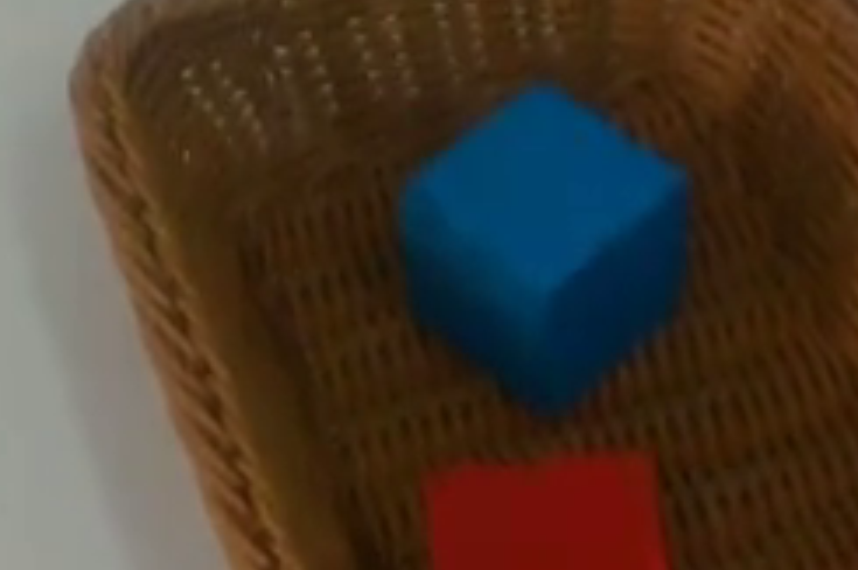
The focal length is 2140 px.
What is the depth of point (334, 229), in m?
0.571
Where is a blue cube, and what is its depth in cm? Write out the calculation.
Location: (544, 232)
Edge pixels: (449, 337), (640, 147)
Size in the image = √((640 - 449)² + (337 - 147)²) = 269 px
Actual size ≈ 6.7 cm
Distance from the camera = focal length × actual size / size in the image = 2140 × 6.7 / 269 = 53.3 cm
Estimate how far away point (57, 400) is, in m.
0.557
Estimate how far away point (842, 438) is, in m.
0.524
